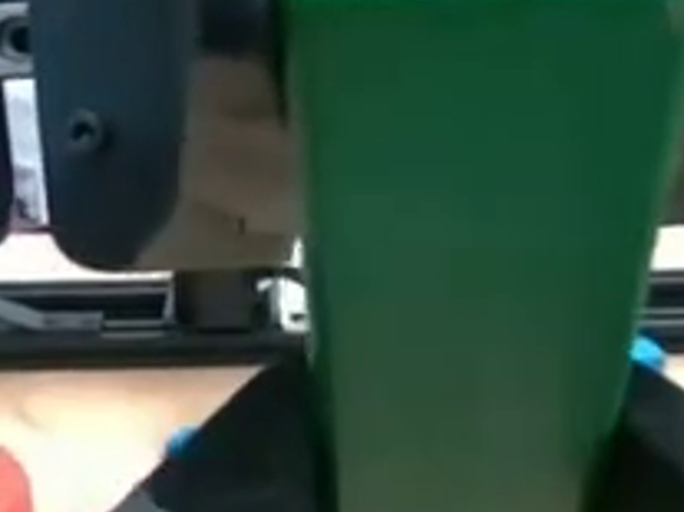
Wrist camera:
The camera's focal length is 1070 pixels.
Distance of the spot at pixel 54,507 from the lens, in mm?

484 mm, roughly.

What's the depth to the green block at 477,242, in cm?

The depth is 7.5 cm.

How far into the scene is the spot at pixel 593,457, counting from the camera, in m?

I'd estimate 0.090 m.

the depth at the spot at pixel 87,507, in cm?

Looks like 48.4 cm.

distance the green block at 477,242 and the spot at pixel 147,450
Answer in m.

About 0.472 m, straight-line.

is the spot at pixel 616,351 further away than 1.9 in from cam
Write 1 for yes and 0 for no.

1

